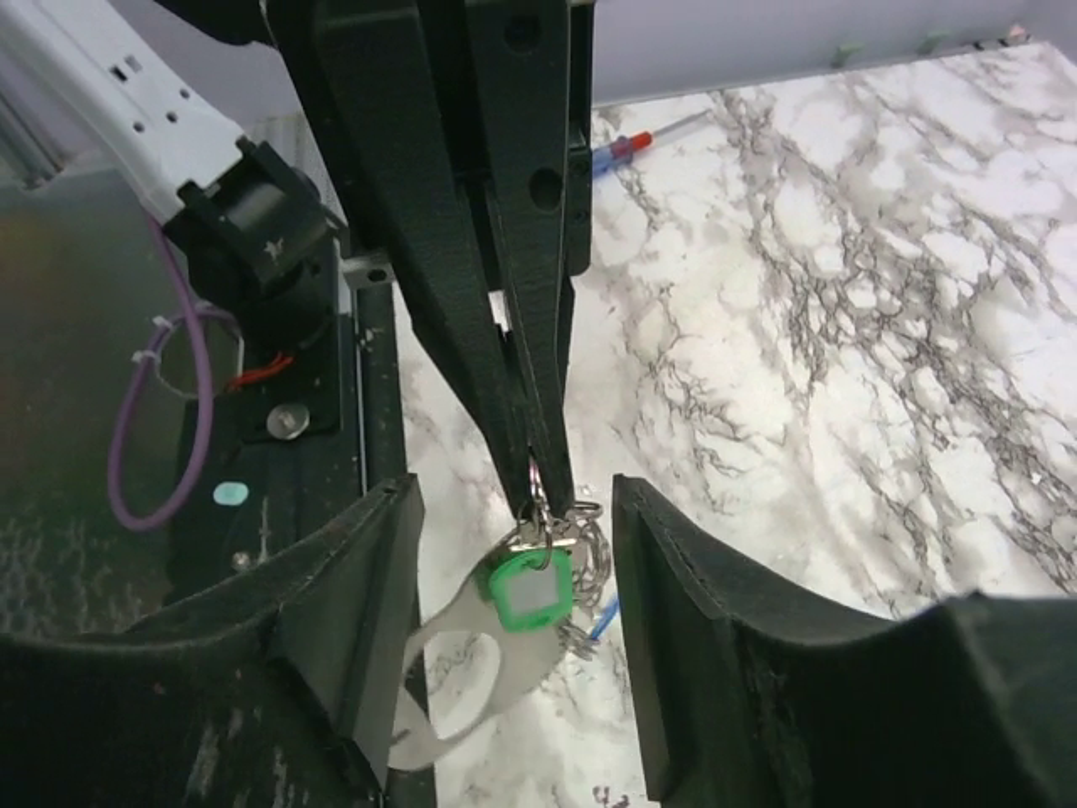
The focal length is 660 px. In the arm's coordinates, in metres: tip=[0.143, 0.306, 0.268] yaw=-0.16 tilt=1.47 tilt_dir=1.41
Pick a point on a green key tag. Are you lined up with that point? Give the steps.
Green key tag: at (532, 593)
Where the gripper would land if lowered straight down: (525, 546)
Error right in the image ~ 0.002 m
Error up in the image ~ -0.010 m
Image right, in the arm's axes = (cos(yaw), sin(yaw)) = (cos(-0.16), sin(-0.16)) = (0.987, -0.159)
Image up, in the arm's axes = (-sin(yaw), cos(yaw)) = (0.159, 0.987)
Move = error right * image right + error up * image up = 0.002 * (0.987, -0.159) + (-0.010) * (0.159, 0.987) = (0.000, -0.010) m
New position = tip + move = (0.143, 0.306) + (0.000, -0.010) = (0.143, 0.296) m
Length of the move = sqrt(0.000**2 + (-0.010)**2) = 0.010 m
Lined up (within 0.02 m)? 0.010 < 0.02, so yes
